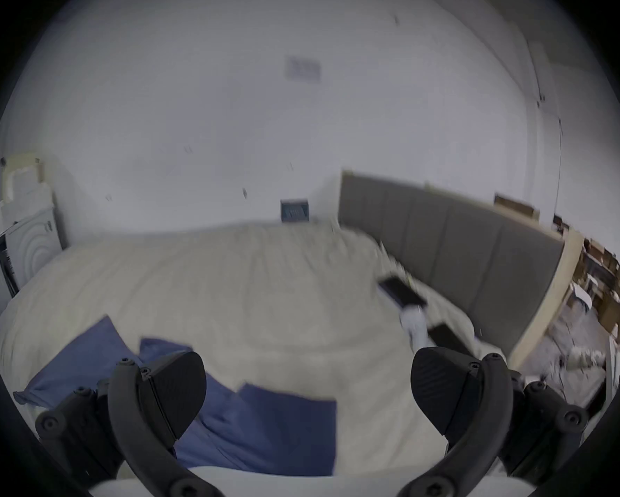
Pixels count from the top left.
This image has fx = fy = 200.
Calculate the distance from point [221, 164] to point [380, 250].
[A] 0.685 meters
[B] 0.478 meters
[C] 0.981 meters
Answer:
C
What's the camera's distance to point [372, 402]?
[A] 0.464 meters
[B] 0.280 meters
[C] 0.767 meters
Answer:
B
how far is it point [378, 150] to point [426, 217]
[A] 0.896 meters
[B] 0.221 meters
[C] 1.805 meters
[D] 0.445 meters
Answer:
A
In the actual world, point [176, 219] is how far from point [372, 402]?
[A] 0.803 meters
[B] 2.115 meters
[C] 0.495 meters
[D] 1.304 meters
Answer:
D
Distance from camera: which is greater, point [426, 217] or point [221, 164]?
[A] point [426, 217]
[B] point [221, 164]
Answer:
B
Point [176, 219] is how far from the camera?
[A] 0.741 meters
[B] 0.371 meters
[C] 1.046 meters
[D] 0.524 meters
Answer:
C
What depth does the camera see point [318, 161] at?
[A] 0.532 meters
[B] 0.359 meters
[C] 1.165 meters
[D] 0.787 meters
Answer:
C
Is it point [378, 150] or point [380, 250] that's farther from the camera?
[A] point [380, 250]
[B] point [378, 150]
Answer:
B
